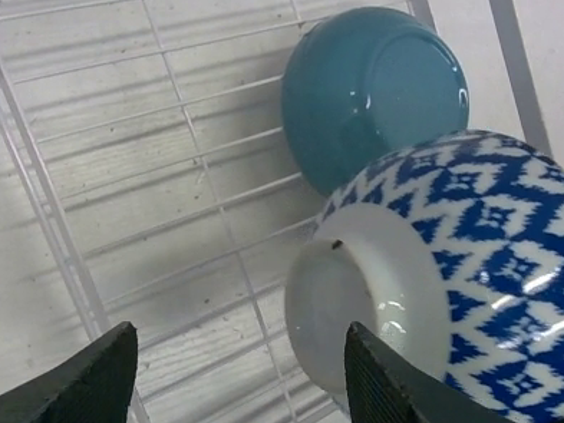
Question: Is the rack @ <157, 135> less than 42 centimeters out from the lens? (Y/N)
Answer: Y.

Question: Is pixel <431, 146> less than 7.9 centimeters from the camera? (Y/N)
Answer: N.

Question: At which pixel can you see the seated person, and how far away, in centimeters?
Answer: I can't tell, because I don't see any seated person.

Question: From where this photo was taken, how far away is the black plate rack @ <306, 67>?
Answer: This image doesn't seem to have a black plate rack in it.

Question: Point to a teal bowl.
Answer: <372, 92>

